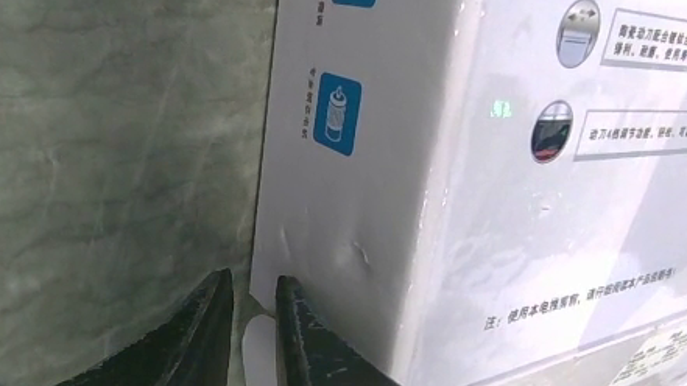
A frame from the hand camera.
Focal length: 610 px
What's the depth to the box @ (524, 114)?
0.118 metres
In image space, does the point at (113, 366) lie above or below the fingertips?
below
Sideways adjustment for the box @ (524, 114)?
0.054 metres to the right
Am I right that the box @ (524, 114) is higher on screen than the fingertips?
yes
